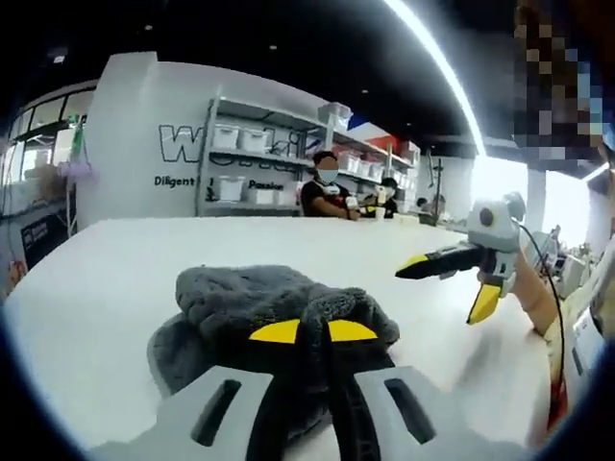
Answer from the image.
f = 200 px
Comparing how far the surface at (236,205) and the surface at (369,164) are from the camera, the farther is the surface at (369,164).
The distance between the lens and the surface at (466,169) is 4.36 m.
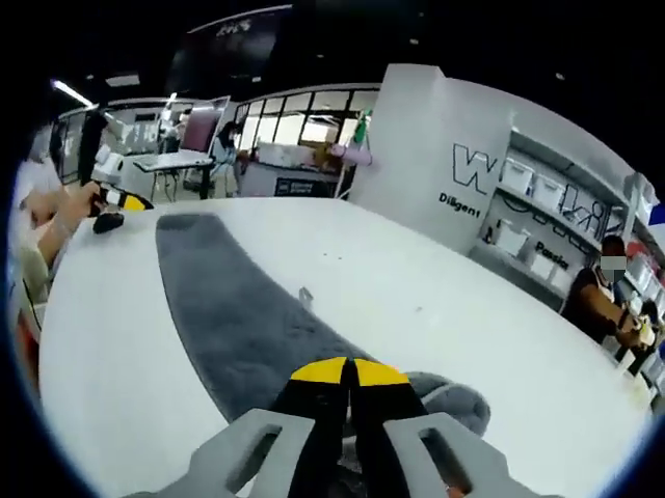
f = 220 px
Comparing how far the surface at (347,84) and the surface at (383,173) are from the camera, the farther is the surface at (347,84).
The distance between the lens and the surface at (475,355) is 0.29 m.
